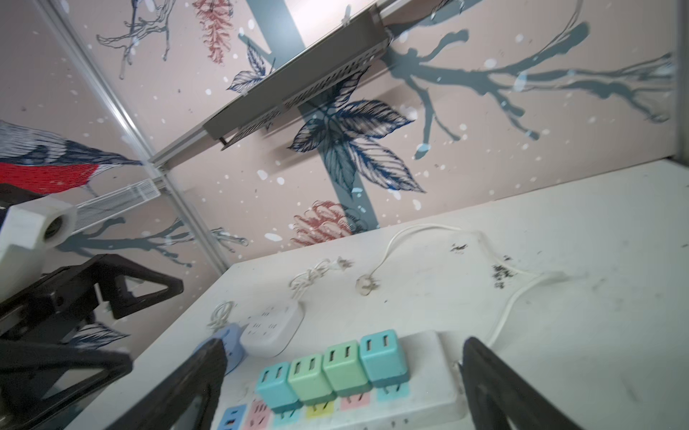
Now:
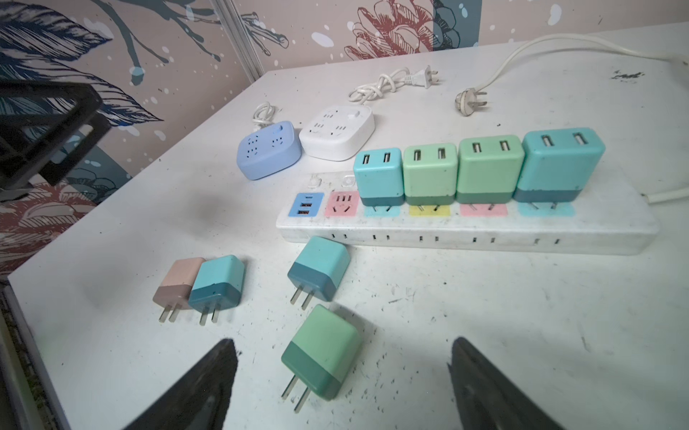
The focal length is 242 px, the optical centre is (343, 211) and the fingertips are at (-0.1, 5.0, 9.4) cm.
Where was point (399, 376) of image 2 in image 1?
out of view
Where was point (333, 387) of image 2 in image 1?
out of view
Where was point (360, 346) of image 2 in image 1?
out of view
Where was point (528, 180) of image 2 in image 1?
[371, 374]
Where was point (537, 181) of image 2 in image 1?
[376, 374]
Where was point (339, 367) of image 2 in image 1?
out of view
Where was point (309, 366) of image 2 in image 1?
out of view
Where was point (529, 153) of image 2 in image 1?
[360, 357]
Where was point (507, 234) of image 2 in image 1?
[371, 422]
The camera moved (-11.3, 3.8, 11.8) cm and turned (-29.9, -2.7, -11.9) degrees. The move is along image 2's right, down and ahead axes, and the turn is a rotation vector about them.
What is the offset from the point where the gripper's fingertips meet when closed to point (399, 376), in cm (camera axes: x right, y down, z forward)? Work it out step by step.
Match in image 1: out of view, so can't triangulate
Estimated depth ≈ 16.9 cm
Right of the camera ≈ 3.9 cm
Down from the camera ≈ 10.8 cm
Offset = (right, down, depth) - fingertips = (3.9, 10.8, 16.9) - (-0.1, 5.0, 9.4) = (4.0, 5.8, 7.5) cm
Between the fingers? no
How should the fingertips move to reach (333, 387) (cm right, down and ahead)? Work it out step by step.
Match in image 1: out of view, so can't triangulate
Estimated depth ≈ 16.2 cm
Right of the camera ≈ -0.7 cm
Down from the camera ≈ 11.1 cm
Offset = (right, down, depth) - fingertips = (-0.7, 11.1, 16.2) - (-0.1, 5.0, 9.4) = (-0.6, 6.1, 6.8) cm
Between the fingers? no
